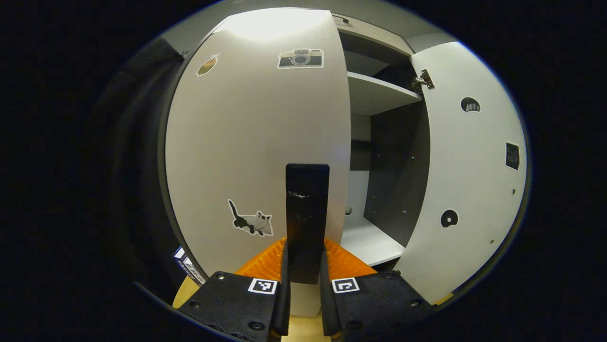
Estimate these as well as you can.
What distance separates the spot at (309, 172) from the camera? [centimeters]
9.7
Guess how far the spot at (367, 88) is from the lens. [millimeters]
238
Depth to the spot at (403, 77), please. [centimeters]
24.3
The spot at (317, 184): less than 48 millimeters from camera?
Nope.
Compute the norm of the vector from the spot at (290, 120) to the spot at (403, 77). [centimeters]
36.4
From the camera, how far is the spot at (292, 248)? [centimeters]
10.6
